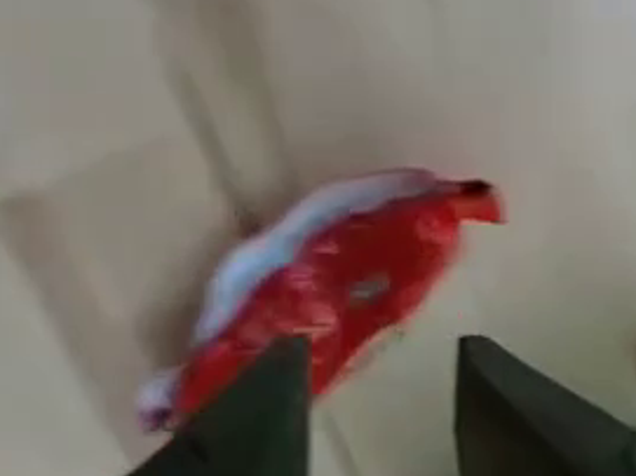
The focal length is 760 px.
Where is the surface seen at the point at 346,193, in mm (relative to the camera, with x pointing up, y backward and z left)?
(9, -162, -6)

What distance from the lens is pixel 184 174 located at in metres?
0.158

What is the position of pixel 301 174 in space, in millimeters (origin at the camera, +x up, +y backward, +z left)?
(13, -163, 3)

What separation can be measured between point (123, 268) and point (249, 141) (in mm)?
37

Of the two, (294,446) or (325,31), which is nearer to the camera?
(294,446)

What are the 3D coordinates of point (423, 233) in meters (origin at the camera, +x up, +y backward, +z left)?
(0.001, -0.145, -0.020)

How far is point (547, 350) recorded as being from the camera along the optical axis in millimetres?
188

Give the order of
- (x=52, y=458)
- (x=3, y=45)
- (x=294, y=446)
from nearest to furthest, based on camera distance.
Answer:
(x=294, y=446), (x=3, y=45), (x=52, y=458)

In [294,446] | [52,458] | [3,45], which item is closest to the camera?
[294,446]

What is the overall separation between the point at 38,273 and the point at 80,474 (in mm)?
47

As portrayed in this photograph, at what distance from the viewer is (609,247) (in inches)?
7.27

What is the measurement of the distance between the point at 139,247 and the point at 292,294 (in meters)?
0.036

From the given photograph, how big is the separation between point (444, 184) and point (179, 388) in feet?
0.236

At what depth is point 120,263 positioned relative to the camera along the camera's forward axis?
0.523ft

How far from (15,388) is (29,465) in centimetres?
1.8

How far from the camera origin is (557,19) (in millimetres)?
168

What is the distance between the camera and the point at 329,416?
0.587ft

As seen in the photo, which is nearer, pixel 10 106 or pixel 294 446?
pixel 294 446

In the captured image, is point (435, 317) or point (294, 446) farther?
point (435, 317)

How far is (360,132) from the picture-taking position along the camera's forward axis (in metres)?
0.164

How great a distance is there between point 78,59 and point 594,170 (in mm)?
116

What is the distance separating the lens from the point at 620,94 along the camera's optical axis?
17.6 cm

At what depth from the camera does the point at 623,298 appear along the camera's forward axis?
0.189 meters
